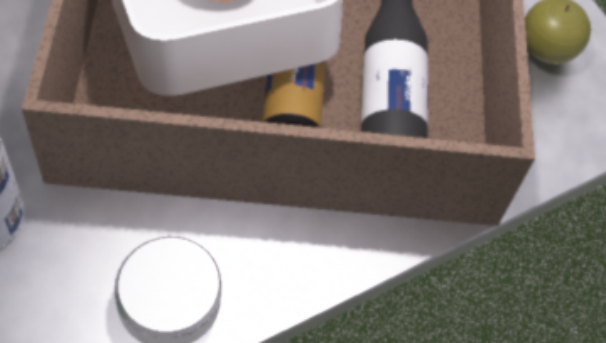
Q1. In terms of distance from the camera, does the spot at pixel 478,299 exceed the bin located at 188,9? (yes/no)
A1. Yes

Q2. what is distance of the spot at pixel 498,16 to the camera
Report lengths in millimeters. Use a full sentence.
A2. The spot at pixel 498,16 is at a depth of 890 mm.

Q3. How far is the spot at pixel 240,16 from me, looking through this camera? Report lengths in millimeters. Use a full sentence.
A3. Measured from the camera, the spot at pixel 240,16 is 881 mm away.

Q4. Is the spot at pixel 115,2 out past 500 mm from the camera? (yes/no)
A4. Yes

Q5. How far from the camera would you say the spot at pixel 19,213 is? Report lengths in millimeters. Use a full sentence.
A5. In this image, the depth of the spot at pixel 19,213 is roughly 815 mm.

